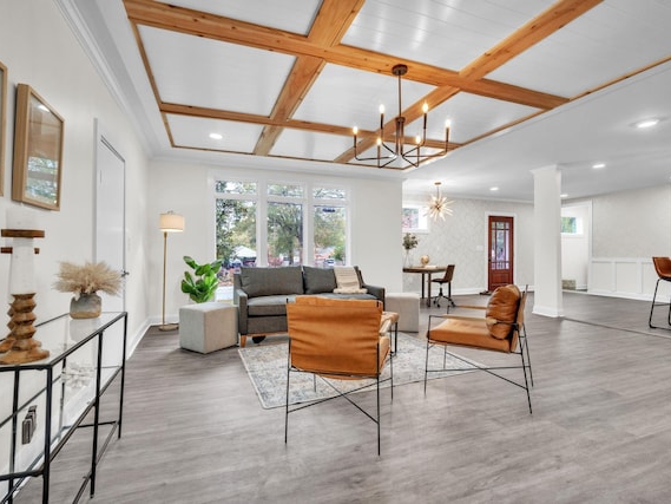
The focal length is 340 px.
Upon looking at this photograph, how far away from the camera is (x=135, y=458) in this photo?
6.04 ft

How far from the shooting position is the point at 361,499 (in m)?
1.54

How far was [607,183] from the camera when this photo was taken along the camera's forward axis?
7381 mm

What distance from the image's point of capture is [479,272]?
911 centimetres

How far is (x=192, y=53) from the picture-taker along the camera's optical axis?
2.65 m

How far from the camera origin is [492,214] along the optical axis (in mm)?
9248

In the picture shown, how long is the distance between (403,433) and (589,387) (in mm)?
1805

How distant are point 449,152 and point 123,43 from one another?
4.35 m

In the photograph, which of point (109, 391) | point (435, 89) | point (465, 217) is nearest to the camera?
point (109, 391)

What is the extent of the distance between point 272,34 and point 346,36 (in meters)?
0.51

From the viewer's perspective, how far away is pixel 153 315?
5.30 m

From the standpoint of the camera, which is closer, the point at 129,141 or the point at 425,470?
the point at 425,470

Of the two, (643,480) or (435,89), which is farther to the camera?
(435,89)

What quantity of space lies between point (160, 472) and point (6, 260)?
1243mm

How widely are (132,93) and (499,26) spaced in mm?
3215

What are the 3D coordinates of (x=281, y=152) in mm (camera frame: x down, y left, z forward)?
(-1545, 844, 5323)

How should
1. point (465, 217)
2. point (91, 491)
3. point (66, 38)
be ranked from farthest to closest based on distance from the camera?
point (465, 217) → point (66, 38) → point (91, 491)

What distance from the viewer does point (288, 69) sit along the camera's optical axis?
2872 mm

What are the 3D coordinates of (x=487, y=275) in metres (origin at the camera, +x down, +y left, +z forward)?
(0.63, -4.07, 9.16)

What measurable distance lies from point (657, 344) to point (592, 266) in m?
5.55

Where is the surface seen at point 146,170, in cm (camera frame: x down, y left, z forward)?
(-124, 287, 520)

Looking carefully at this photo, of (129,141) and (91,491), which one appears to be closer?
(91,491)

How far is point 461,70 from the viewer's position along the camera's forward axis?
2880 mm
